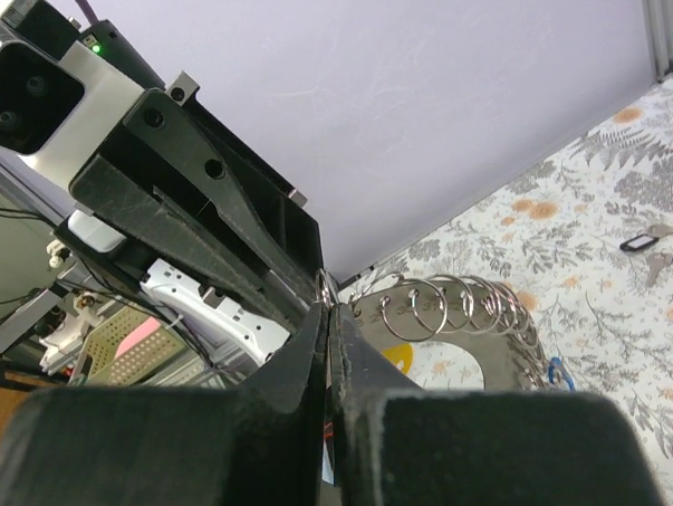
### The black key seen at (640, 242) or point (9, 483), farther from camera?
the black key seen at (640, 242)

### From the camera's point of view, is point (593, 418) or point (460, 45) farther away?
point (460, 45)

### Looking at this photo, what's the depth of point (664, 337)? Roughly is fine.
45 centimetres

